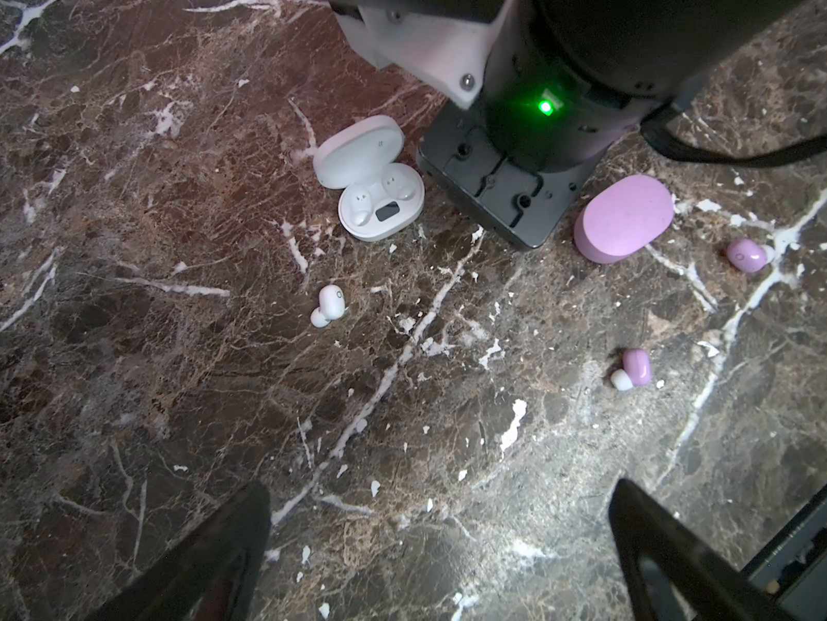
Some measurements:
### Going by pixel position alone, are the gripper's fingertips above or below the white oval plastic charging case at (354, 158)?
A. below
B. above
A

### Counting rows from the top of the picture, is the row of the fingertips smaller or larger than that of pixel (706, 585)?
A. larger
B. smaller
B

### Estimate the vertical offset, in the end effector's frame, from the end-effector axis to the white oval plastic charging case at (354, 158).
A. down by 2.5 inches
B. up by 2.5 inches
B

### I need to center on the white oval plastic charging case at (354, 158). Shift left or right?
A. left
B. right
A

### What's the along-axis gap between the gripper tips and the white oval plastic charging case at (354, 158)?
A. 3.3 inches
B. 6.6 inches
B

